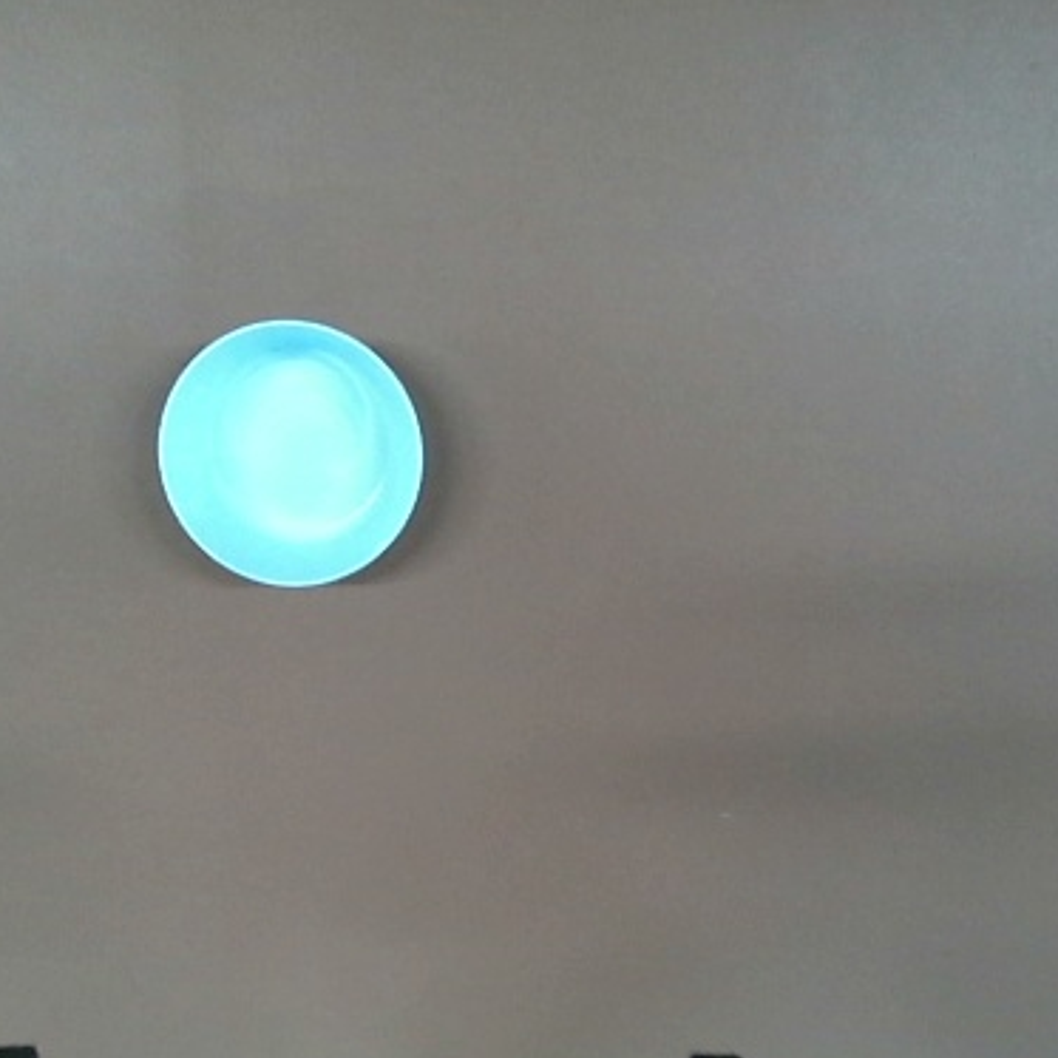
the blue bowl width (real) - 4.9 in
